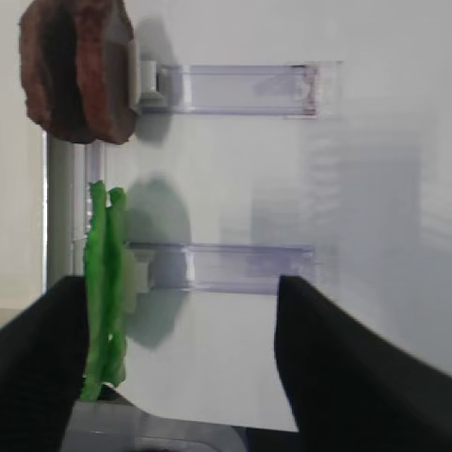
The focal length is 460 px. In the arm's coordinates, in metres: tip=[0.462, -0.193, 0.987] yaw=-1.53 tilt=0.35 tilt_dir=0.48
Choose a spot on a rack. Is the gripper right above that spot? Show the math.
Rack: at (222, 266)
Where the gripper would land: (223, 228)
Offset right in the picture: about 0.000 m
Offset up in the picture: about -0.027 m
Picture right, in the arm's axes = (cos(yaw), sin(yaw)) = (cos(-1.53), sin(-1.53)) = (0.041, -0.999)
Picture up, in the arm's axes = (-sin(yaw), cos(yaw)) = (0.999, 0.041)
Move = offset right * picture right + offset up * picture up = 0.000 * (0.041, -0.999) + (-0.027) * (0.999, 0.041) = (-0.027, -0.001) m
Target = tip + move = (0.462, -0.193) + (-0.027, -0.001) = (0.435, -0.194) m
Length of the move = sqrt((-0.027)^2 + (-0.001)^2) = 0.027 m
Lined up (within 0.02 m)? 0.027 >= 0.02, so no
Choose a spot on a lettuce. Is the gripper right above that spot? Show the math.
Lettuce: at (104, 282)
Where the gripper would land: (223, 228)
Offset right in the picture: about -0.056 m
Offset up in the picture: about -0.019 m
Picture right, in the arm's axes = (cos(yaw), sin(yaw)) = (cos(-1.53), sin(-1.53)) = (0.041, -0.999)
Picture up, in the arm's axes = (-sin(yaw), cos(yaw)) = (0.999, 0.041)
Move = offset right * picture right + offset up * picture up = -0.056 * (0.041, -0.999) + (-0.019) * (0.999, 0.041) = (-0.021, 0.055) m
Target = tip + move = (0.462, -0.193) + (-0.021, 0.055) = (0.441, -0.138) m
Length of the move = sqrt((-0.021)^2 + 0.055^2) = 0.059 m
Lined up (within 0.02 m)? 0.059 >= 0.02, so no
